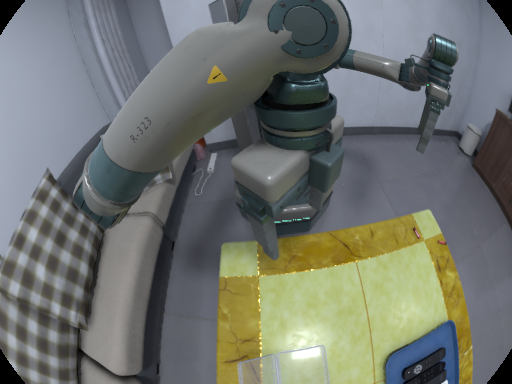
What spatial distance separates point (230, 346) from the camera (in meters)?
0.330

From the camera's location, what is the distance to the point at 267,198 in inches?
5.39

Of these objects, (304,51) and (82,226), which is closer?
(304,51)

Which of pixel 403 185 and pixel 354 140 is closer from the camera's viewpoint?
pixel 403 185

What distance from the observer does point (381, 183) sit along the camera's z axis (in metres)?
1.129

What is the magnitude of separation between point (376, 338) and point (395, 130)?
6.574 feet

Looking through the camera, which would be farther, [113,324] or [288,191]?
[113,324]

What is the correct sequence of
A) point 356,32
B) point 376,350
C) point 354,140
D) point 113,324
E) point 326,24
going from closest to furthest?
point 326,24, point 376,350, point 113,324, point 356,32, point 354,140

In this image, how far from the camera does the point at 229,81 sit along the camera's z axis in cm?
8.9

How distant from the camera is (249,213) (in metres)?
0.172

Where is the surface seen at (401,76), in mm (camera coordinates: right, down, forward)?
(547, -435, 422)

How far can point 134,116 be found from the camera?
0.327ft

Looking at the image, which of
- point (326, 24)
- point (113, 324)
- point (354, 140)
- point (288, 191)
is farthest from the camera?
point (354, 140)

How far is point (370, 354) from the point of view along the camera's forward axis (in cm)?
24.6

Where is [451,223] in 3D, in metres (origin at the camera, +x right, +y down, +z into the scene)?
(1.445, 0.233, 0.753)

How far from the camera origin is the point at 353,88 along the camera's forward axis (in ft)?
4.021

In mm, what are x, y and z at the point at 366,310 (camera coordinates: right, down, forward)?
(281, 301, 329)

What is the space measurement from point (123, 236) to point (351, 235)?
0.954m

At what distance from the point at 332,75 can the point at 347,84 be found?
164mm

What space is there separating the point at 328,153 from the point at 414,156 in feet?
6.135

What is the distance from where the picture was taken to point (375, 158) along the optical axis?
51.67 inches

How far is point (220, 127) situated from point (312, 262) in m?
1.412

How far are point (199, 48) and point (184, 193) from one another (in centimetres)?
130.6
